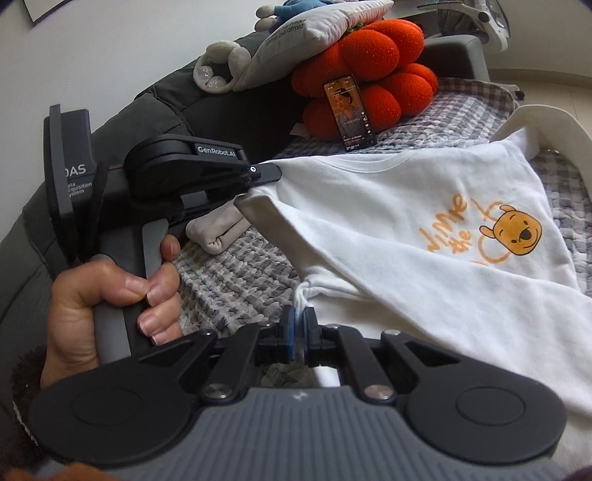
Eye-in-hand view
- Give me the range from the camera to the point at (466, 41). Answer in inches.
- approx. 18.3 inches
- Could you estimate how far the point at (169, 307) is from the camera in inches?
- approx. 6.0 inches
- Estimate depth: the point at (83, 385). Answer in inches.
- approx. 1.8 inches
- Tell me the distance from the camera to the point at (263, 187). Answer in inches.
- approx. 9.0 inches
- What depth does the camera see the point at (147, 73) at in inches?
- approx. 28.4 inches
- Can you tell how far the point at (339, 28) is from the camera in inches?
- approx. 18.0 inches
